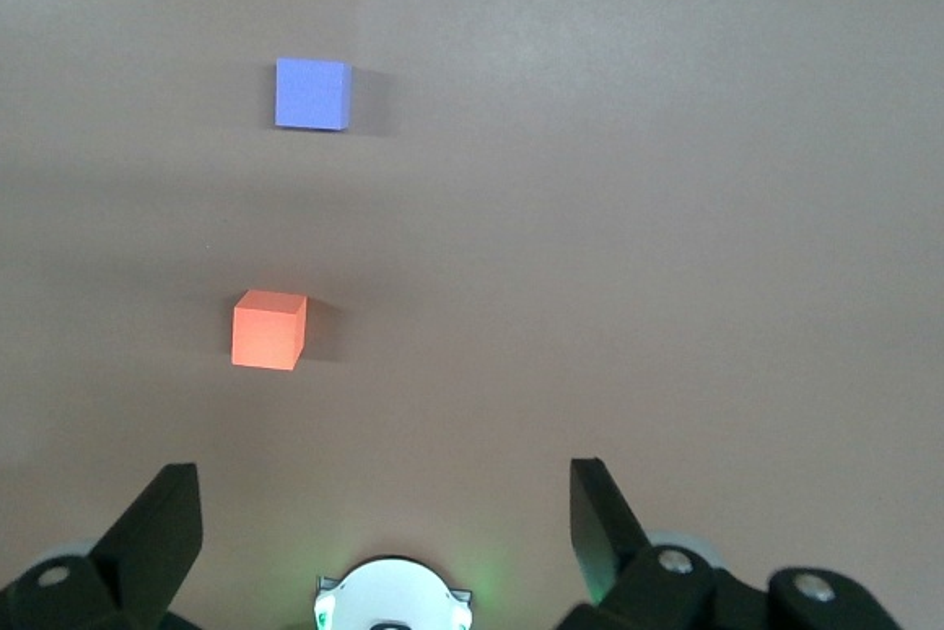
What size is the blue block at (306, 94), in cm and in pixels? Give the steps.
True size ≈ 6.6 cm
Edge pixels: (277, 93), (351, 96)
Size in pixels = √((351 - 277)² + (96 - 93)²) = 74 px
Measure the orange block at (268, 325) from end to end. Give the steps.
True size ≈ 7.7 cm
Edge pixels: (265, 366), (271, 292)
Size in pixels = √((271 - 265)² + (366 - 292)²) = 74 px
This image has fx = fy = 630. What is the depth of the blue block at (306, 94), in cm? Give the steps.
Depth = focal length × true size / size in pixels = 630 × 6.6 / 74 = 56.2 cm
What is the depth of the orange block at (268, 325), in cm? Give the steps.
Depth = focal length × true size / size in pixels = 630 × 7.7 / 74 = 65.6 cm
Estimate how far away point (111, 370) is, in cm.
69.9
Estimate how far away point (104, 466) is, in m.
0.73
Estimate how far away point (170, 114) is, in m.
0.63
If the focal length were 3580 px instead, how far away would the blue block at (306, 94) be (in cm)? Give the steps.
Depth = focal length × true size / size in pixels = 3580 × 6.6 / 74 = 319.3 cm
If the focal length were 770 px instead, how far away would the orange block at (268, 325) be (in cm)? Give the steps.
Depth = focal length × true size / size in pixels = 770 × 7.7 / 74 = 80.1 cm
